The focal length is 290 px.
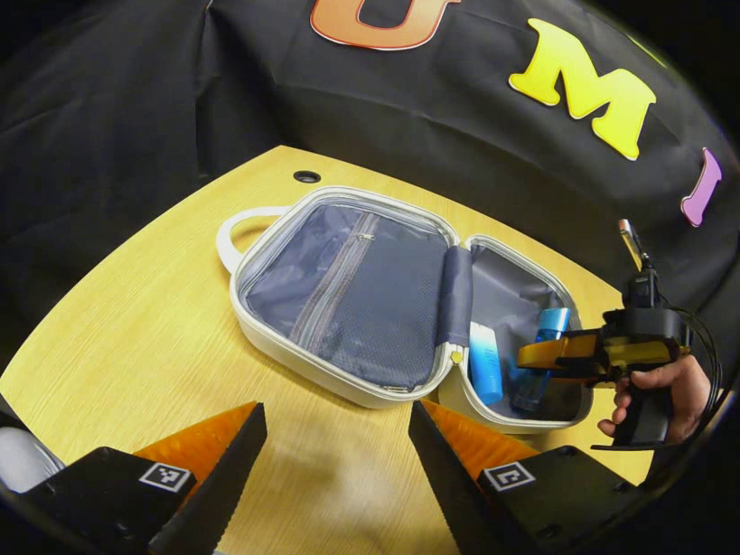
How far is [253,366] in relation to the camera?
9.35 inches

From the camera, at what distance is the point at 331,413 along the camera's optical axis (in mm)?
228

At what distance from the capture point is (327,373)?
0.214m

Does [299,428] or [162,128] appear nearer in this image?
[299,428]

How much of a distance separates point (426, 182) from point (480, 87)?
0.928ft

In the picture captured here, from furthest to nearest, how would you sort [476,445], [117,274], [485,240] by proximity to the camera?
[485,240], [117,274], [476,445]

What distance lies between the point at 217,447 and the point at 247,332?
0.508ft

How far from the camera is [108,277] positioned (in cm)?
23.6

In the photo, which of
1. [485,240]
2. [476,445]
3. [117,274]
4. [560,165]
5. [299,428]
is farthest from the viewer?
[560,165]

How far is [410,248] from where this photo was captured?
36.1 cm

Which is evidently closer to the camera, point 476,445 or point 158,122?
point 476,445

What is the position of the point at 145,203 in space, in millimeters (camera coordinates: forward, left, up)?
(524, 547, 217)

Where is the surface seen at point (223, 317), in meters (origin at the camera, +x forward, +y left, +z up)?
(0.262, 0.149, -0.046)

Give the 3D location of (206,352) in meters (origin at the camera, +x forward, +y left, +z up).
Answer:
(0.230, 0.153, -0.081)

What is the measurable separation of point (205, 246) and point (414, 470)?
371 millimetres

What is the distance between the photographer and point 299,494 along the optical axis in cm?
16.4

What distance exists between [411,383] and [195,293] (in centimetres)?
24.3

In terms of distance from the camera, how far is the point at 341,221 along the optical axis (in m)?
0.359

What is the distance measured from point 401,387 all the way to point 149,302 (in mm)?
274

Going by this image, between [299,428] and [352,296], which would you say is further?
[352,296]

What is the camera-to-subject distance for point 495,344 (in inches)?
12.62

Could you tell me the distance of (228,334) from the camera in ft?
0.823

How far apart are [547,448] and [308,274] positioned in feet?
1.267
